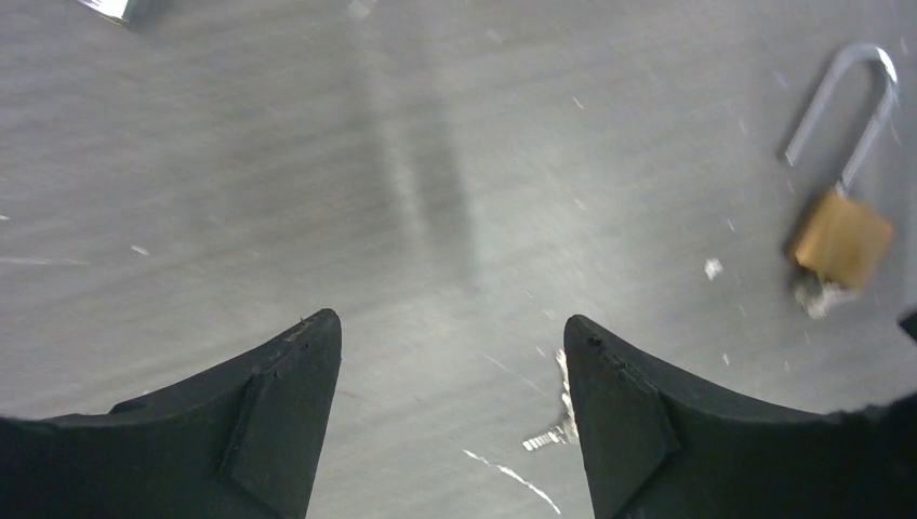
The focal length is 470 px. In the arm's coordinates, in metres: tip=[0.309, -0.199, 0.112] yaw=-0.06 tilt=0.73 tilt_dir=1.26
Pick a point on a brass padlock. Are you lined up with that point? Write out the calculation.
Brass padlock: pixel (838, 243)
Spot straight below the gripper: (413, 266)
Gap right in the image ≈ 0.248 m
Gap up in the image ≈ 0.006 m
Image right, in the arm's axes = (cos(yaw), sin(yaw)) = (cos(-0.06), sin(-0.06)) = (0.998, -0.060)
Image up, in the arm's axes = (-sin(yaw), cos(yaw)) = (0.060, 0.998)
Move = gap right · image right + gap up · image up = 0.248 · (0.998, -0.060) + 0.006 · (0.060, 0.998) = (0.248, -0.009) m
New position = tip + move = (0.309, -0.199) + (0.248, -0.009) = (0.557, -0.208) m
Length of the move = √(0.248² + (-0.009)²) = 0.248 m
Lined up (within 0.02 m)? 0.248 ≥ 0.02, so no
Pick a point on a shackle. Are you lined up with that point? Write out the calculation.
Shackle: pixel (858, 53)
Spot straight below the gripper: (413, 266)
Gap right in the image ≈ 0.257 m
Gap up in the image ≈ 0.115 m
Image right, in the arm's axes = (cos(yaw), sin(yaw)) = (cos(-0.06), sin(-0.06)) = (0.998, -0.060)
Image up, in the arm's axes = (-sin(yaw), cos(yaw)) = (0.060, 0.998)
Move = gap right · image right + gap up · image up = 0.257 · (0.998, -0.060) + 0.115 · (0.060, 0.998) = (0.263, 0.099) m
New position = tip + move = (0.309, -0.199) + (0.263, 0.099) = (0.572, -0.100) m
Length of the move = √(0.263² + 0.099²) = 0.281 m
Lined up (within 0.02 m)? 0.281 ≥ 0.02, so no
